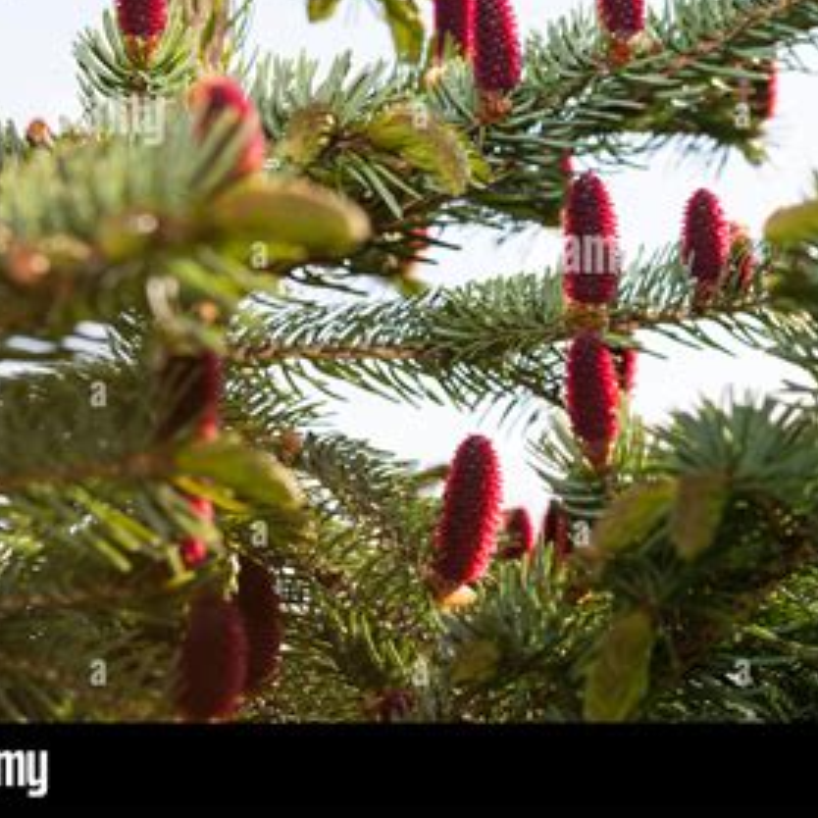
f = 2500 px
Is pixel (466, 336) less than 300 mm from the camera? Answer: No
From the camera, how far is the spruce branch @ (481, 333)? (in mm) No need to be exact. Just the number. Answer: 860
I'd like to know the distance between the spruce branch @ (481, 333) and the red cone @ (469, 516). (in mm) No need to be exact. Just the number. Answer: 148
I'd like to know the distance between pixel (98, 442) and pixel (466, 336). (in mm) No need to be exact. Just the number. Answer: 283
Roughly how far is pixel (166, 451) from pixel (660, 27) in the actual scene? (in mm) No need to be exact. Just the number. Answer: 343
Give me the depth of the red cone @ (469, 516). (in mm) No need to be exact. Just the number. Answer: 721
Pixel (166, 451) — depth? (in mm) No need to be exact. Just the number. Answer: 574
